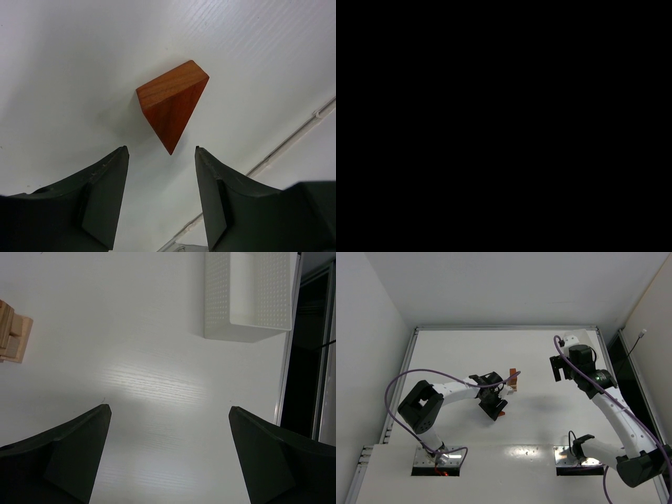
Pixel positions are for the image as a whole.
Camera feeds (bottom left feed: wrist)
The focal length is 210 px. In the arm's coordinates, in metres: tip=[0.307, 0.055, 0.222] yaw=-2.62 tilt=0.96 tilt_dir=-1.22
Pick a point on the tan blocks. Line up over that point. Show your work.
Tan blocks: pixel (12, 330)
Where the gripper would land: (138, 402)
Error right in the picture ≈ -0.189 m
Error up in the picture ≈ 0.106 m
Picture right, in the arm's axes = (cos(yaw), sin(yaw)) = (cos(-2.62), sin(-2.62)) = (-0.867, -0.498)
Picture up, in the arm's axes = (-sin(yaw), cos(yaw)) = (0.498, -0.867)
Move = error right * picture right + error up * picture up = -0.189 * (-0.867, -0.498) + 0.106 * (0.498, -0.867) = (0.217, 0.002) m
New position = tip + move = (0.307, 0.055) + (0.217, 0.002) = (0.524, 0.057) m
Length of the move = sqrt(0.217^2 + 0.002^2) = 0.217 m
Already lined up (within 0.02 m)? 0.217 >= 0.02, so no
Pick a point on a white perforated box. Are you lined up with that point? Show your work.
White perforated box: pixel (247, 294)
Where the gripper would land: (138, 402)
Error right in the picture ≈ 0.230 m
Error up in the picture ≈ 0.231 m
Picture right, in the arm's axes = (cos(yaw), sin(yaw)) = (cos(-2.62), sin(-2.62)) = (-0.867, -0.498)
Picture up, in the arm's axes = (-sin(yaw), cos(yaw)) = (0.498, -0.867)
Move = error right * picture right + error up * picture up = 0.230 * (-0.867, -0.498) + 0.231 * (0.498, -0.867) = (-0.084, -0.315) m
New position = tip + move = (0.307, 0.055) + (-0.084, -0.315) = (0.223, -0.260) m
Length of the move = sqrt((-0.084)^2 + (-0.315)^2) = 0.326 m
Lined up (within 0.02 m)? 0.326 >= 0.02, so no
